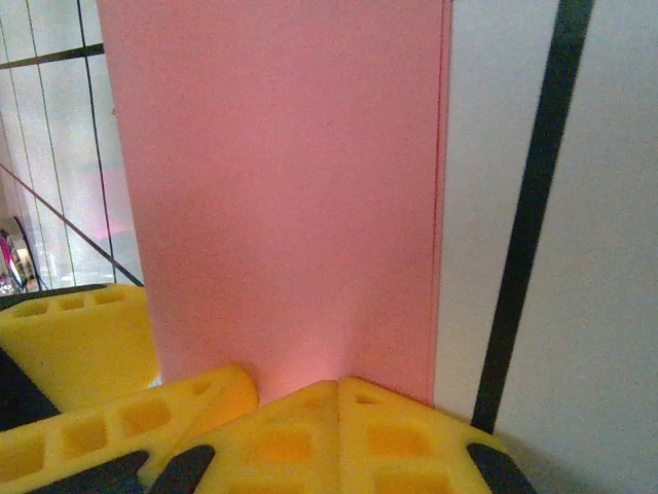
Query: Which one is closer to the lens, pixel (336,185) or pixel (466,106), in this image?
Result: Pixel (466,106)
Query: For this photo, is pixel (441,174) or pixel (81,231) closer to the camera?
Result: Pixel (441,174)
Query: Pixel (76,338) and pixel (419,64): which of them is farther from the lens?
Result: Pixel (76,338)
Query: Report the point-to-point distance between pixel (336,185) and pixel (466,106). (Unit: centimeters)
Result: Around 3.1 cm
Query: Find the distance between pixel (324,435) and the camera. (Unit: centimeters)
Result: Around 6.6 cm
